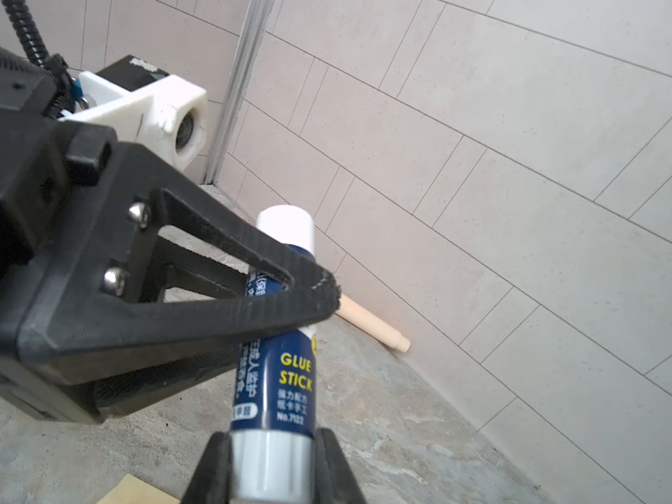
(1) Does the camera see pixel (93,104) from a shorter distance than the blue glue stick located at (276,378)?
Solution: nope
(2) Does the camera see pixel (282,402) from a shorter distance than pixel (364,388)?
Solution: yep
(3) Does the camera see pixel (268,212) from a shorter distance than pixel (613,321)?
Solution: yep
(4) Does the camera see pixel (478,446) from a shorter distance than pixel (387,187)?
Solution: yep
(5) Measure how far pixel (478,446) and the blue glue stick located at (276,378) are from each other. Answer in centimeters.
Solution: 55.8
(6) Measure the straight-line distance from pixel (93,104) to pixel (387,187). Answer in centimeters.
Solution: 53.6
